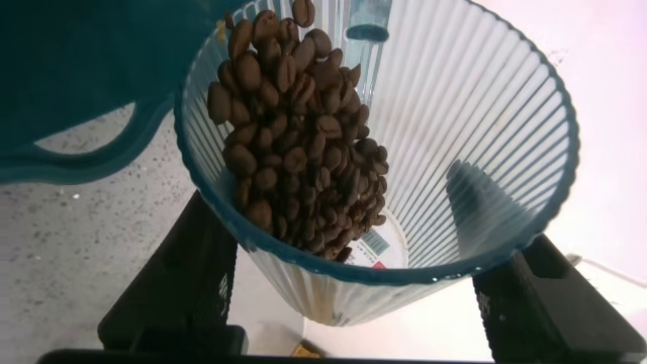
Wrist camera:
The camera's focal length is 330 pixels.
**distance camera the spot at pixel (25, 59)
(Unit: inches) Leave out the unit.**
4.5

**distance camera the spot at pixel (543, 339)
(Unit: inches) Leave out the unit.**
2.8

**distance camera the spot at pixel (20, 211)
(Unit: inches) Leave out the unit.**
6.8

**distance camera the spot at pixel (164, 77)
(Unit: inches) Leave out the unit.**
5.1

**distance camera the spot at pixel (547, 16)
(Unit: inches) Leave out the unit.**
11.8

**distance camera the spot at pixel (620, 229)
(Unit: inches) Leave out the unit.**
15.5

